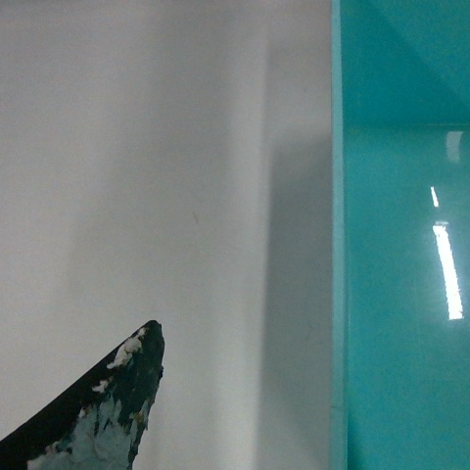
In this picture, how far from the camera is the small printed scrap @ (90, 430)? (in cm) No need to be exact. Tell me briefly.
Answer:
The estimated depth of the small printed scrap @ (90, 430) from the camera is 7 cm.
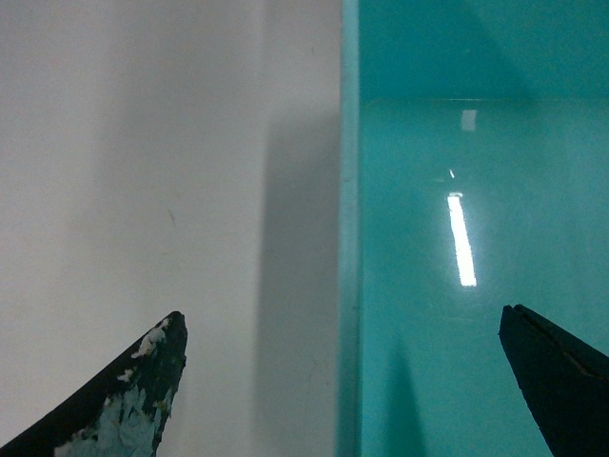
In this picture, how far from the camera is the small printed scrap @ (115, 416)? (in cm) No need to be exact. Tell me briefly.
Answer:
The estimated depth of the small printed scrap @ (115, 416) from the camera is 7 cm.
